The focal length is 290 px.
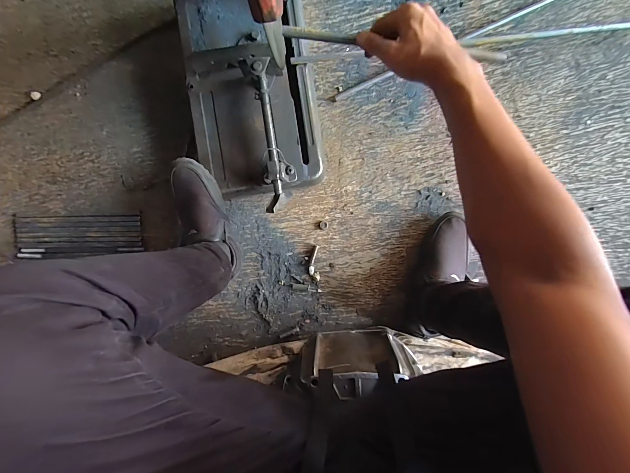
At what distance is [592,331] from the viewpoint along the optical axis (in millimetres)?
185

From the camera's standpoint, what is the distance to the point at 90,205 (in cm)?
67.0

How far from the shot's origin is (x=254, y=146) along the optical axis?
0.571 meters

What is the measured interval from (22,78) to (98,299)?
78.2 cm

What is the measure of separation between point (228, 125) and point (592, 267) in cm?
58.5

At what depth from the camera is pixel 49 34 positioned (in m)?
0.665

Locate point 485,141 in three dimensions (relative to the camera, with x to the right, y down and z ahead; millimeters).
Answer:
(163, -90, 273)

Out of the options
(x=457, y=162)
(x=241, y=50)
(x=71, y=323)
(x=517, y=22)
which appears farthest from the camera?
(x=517, y=22)

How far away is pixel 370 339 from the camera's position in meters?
0.613

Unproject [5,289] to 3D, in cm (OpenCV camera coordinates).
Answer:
(-18.8, 3.2, 17.5)

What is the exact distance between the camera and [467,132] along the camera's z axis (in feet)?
0.951

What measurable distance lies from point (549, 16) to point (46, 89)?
1.112 meters

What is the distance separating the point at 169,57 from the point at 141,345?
667 mm

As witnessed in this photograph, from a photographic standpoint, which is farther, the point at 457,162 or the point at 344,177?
the point at 344,177

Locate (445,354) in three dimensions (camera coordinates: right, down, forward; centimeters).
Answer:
(29.0, 26.2, 64.1)

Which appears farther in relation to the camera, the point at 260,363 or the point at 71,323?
the point at 260,363

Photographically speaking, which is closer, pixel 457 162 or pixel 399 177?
pixel 457 162

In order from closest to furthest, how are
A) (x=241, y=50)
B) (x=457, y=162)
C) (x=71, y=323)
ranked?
(x=71, y=323)
(x=457, y=162)
(x=241, y=50)

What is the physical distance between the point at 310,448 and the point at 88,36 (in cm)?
93.1

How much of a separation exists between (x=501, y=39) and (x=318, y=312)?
67.9cm

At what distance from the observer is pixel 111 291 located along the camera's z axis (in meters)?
0.250

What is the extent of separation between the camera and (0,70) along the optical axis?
65.5cm
